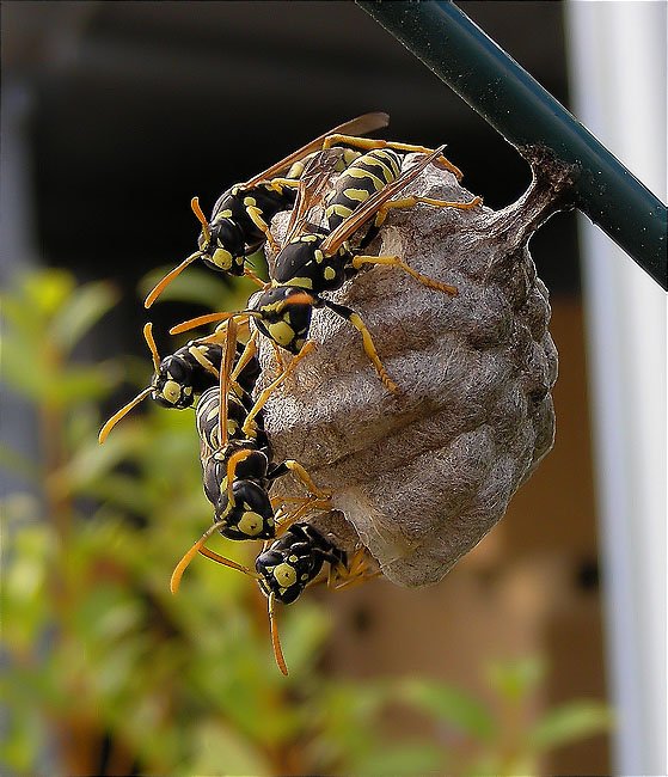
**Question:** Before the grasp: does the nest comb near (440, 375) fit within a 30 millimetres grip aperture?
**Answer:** yes

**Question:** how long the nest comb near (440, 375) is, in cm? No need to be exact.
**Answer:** about 3 centimetres

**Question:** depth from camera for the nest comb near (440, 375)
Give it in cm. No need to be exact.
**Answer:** about 10 centimetres

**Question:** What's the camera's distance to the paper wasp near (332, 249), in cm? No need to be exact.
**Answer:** about 10 centimetres

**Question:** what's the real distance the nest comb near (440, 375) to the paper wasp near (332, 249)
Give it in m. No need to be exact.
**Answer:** about 0.01 metres

